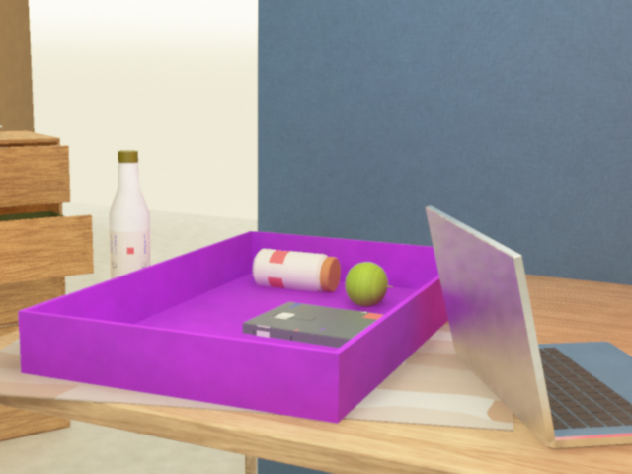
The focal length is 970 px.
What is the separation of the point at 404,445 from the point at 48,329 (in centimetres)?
44.2

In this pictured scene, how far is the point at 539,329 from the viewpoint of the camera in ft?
4.460

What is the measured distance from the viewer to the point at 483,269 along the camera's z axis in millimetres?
997

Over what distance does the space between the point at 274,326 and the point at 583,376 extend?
0.411 meters

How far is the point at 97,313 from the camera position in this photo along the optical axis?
1.267 metres

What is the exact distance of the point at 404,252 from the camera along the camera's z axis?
156.7cm

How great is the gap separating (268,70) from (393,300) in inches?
23.82

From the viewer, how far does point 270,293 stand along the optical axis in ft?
5.021

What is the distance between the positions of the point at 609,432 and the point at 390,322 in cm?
29.2

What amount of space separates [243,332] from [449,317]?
286 mm

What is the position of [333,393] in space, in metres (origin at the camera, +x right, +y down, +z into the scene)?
(0.018, 0.161, 0.991)

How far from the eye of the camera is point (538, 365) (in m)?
0.910

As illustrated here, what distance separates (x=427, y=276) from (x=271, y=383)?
23.36 inches

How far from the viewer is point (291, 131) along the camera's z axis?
187.2 cm

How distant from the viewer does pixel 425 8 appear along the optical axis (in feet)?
5.634

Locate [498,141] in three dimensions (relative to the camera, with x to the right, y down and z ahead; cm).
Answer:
(32.2, -16.8, 169.7)

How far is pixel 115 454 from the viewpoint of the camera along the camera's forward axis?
2578mm

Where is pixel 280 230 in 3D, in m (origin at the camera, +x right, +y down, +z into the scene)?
(-0.069, -0.013, 1.917)
